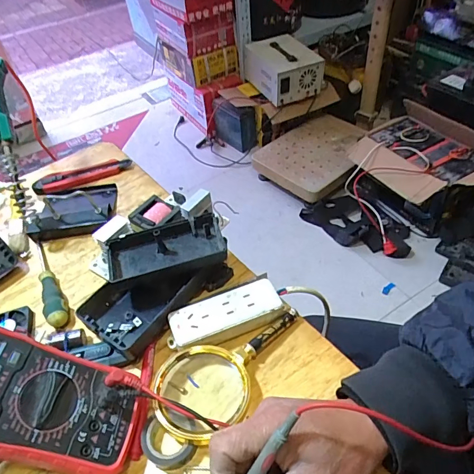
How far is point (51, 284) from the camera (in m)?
0.475
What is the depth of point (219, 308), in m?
0.411
